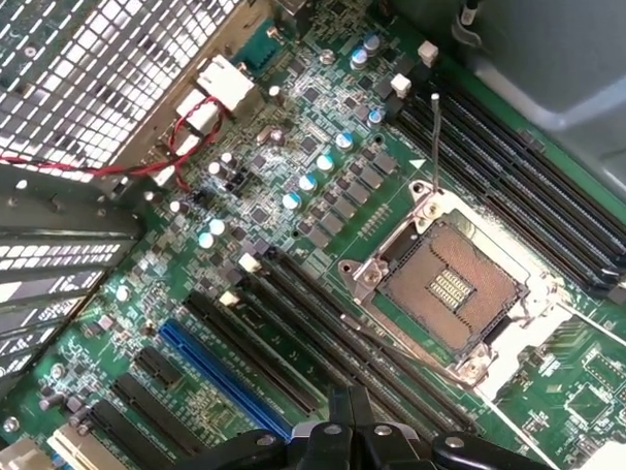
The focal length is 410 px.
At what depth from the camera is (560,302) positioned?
0.21 meters

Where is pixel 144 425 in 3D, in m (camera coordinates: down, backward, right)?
(0.106, -0.224, -0.094)

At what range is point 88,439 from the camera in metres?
0.22

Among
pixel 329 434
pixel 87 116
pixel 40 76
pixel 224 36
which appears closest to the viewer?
pixel 329 434

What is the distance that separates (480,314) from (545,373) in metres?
0.05

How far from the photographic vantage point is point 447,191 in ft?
0.69

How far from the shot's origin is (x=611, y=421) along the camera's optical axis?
0.20 metres

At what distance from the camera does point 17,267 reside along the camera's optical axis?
15.2 cm

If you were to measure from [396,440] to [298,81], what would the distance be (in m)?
0.18

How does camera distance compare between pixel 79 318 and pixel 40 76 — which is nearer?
pixel 40 76

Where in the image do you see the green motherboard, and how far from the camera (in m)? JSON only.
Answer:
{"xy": [326, 188], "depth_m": 0.218}

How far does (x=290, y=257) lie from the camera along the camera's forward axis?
218 millimetres

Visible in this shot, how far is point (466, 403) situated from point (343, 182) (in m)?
0.13

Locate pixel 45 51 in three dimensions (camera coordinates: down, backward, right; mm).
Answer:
(-56, -124, -82)

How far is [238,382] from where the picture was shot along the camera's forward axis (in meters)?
0.22

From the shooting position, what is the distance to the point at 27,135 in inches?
5.53

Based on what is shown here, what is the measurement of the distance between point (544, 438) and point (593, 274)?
8.9 cm

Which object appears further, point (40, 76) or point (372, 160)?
point (372, 160)
